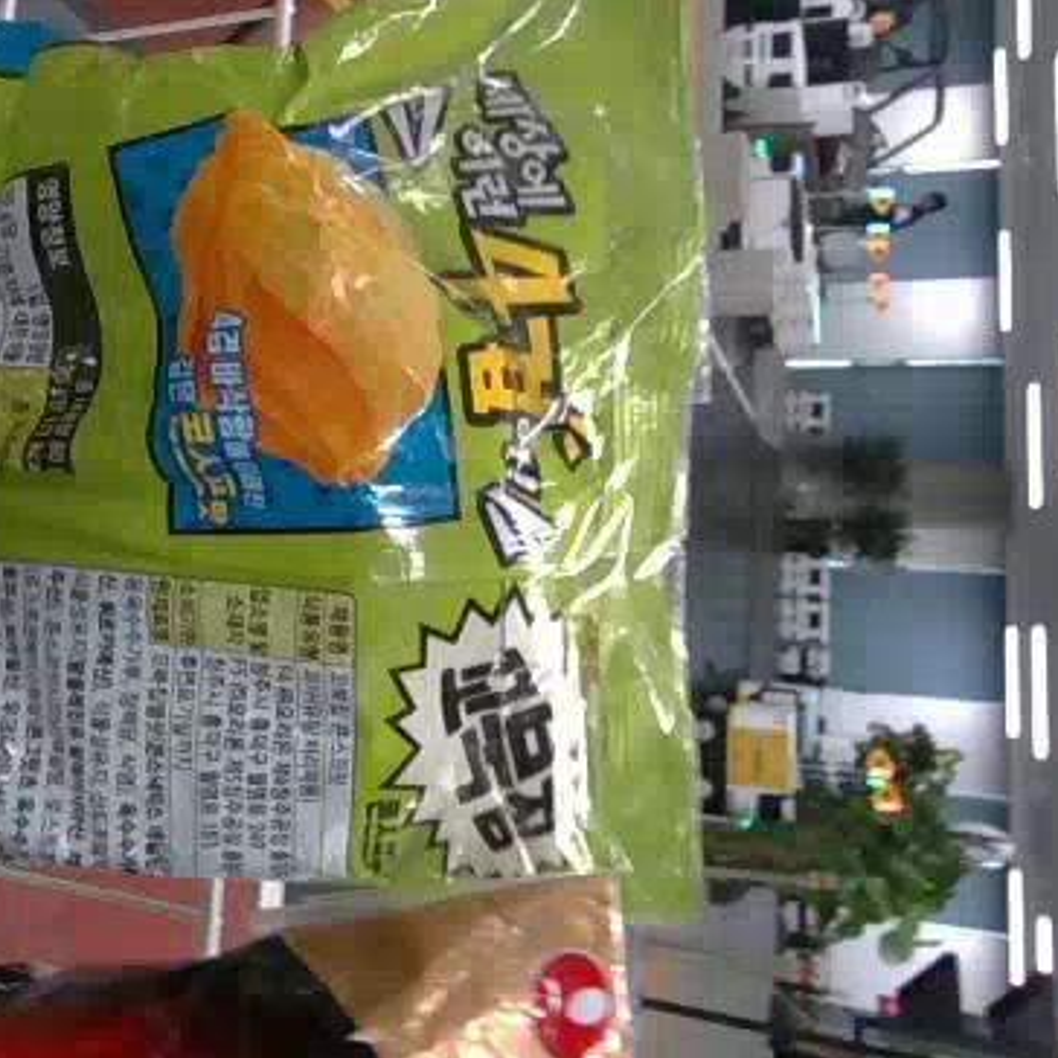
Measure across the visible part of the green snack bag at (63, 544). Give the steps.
Physical size ≈ 12.4 cm
Endpoints: (63, 47), (63, 861)
Size in the image = 861 − 47 = 814 px
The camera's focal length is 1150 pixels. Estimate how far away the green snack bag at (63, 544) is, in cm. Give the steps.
Depth = focal length × physical size ÷ size in the image = 1150 × 12.4 ÷ 814 = 17.5 cm
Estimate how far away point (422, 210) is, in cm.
17.7
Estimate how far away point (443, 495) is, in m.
0.17
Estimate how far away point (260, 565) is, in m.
0.17
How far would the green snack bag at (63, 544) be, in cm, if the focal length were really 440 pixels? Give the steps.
Depth = focal length × physical size ÷ size in the image = 440 × 12.4 ÷ 814 = 6.7 cm
